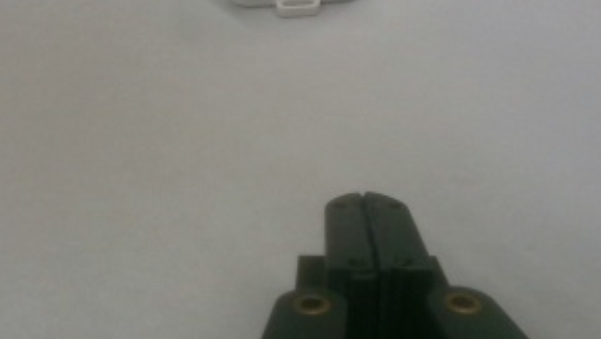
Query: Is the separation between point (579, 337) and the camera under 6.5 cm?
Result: no
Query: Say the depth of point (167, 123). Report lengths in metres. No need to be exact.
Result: 0.19
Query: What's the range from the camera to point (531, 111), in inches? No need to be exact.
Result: 8
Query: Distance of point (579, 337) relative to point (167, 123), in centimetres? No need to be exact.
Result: 17
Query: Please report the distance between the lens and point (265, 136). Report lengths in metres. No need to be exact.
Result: 0.19
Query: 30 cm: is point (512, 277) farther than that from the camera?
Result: no
